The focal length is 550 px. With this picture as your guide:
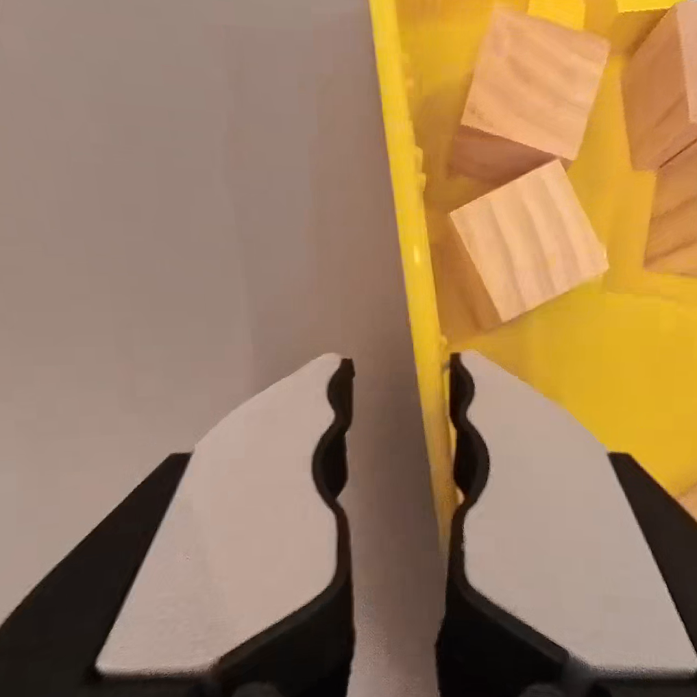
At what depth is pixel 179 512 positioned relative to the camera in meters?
0.08

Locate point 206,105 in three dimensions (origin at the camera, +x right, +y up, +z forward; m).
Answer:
(-0.051, 0.089, 0.224)

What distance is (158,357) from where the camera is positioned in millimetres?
221

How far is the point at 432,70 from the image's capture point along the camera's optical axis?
0.712 feet

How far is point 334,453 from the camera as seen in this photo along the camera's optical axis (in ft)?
0.34

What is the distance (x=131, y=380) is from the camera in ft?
0.73

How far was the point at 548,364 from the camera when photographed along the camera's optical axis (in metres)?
0.21

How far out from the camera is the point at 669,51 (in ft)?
0.59

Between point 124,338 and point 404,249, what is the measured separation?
137 millimetres

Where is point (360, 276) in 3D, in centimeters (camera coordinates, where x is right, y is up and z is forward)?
(0.6, 2.7, 21.8)

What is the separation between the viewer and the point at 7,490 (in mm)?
221

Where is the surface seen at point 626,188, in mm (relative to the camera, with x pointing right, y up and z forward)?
(109, 61, 211)

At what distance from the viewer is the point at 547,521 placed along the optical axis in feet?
0.25
